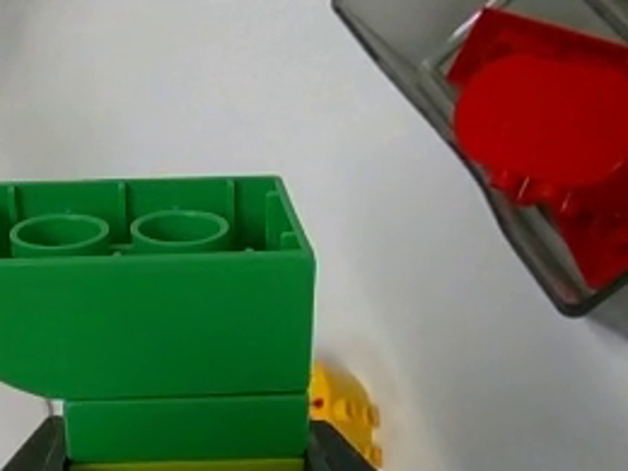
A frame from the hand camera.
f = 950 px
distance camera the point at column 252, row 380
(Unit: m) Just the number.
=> 0.120
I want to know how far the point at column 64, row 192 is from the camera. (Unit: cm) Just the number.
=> 13.6
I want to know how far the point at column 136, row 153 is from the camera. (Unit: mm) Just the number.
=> 500
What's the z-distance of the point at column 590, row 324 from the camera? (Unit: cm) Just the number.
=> 34.5
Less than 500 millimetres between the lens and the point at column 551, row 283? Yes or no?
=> Yes.
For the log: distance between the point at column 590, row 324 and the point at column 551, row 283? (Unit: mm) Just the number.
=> 65
